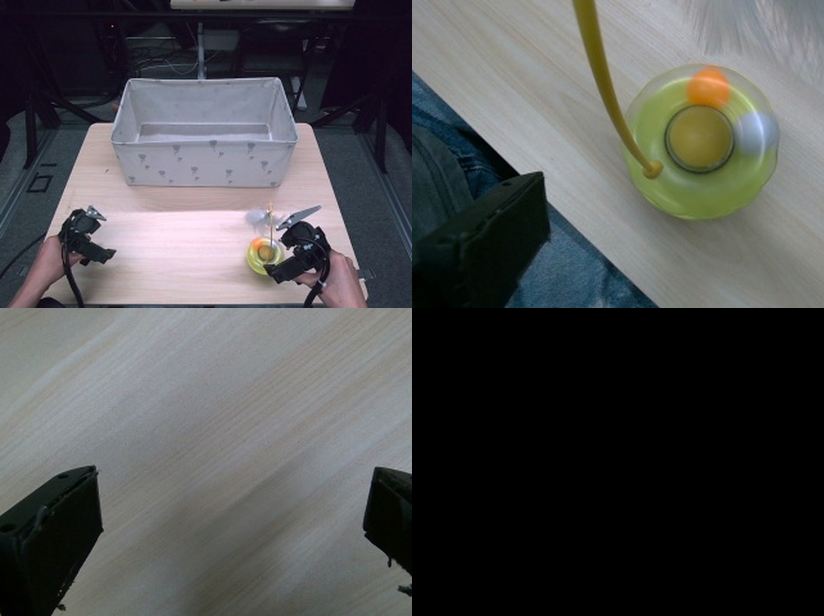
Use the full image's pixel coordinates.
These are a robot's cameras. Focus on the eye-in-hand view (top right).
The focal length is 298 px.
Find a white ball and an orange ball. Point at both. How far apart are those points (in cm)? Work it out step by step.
White ball: pixel (757, 131), depth ≈ 15.6 cm
Orange ball: pixel (708, 86), depth ≈ 16.1 cm
Gap in the image plane ≈ 3.5 cm
Depth gap = 16.1 - 15.6 = 0.5 cm
Straight-line distance = sqrt(gap in the image plane^2 + depth gap^2) = sqrt(3.5^2 + 0.5^2) = 3.5 cm
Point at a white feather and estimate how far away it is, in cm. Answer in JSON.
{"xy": [812, 27], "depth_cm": 21.6}
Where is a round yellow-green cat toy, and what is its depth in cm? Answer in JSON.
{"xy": [701, 157], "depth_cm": 15.6}
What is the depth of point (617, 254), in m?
0.207
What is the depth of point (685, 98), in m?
0.162
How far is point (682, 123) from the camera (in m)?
0.158
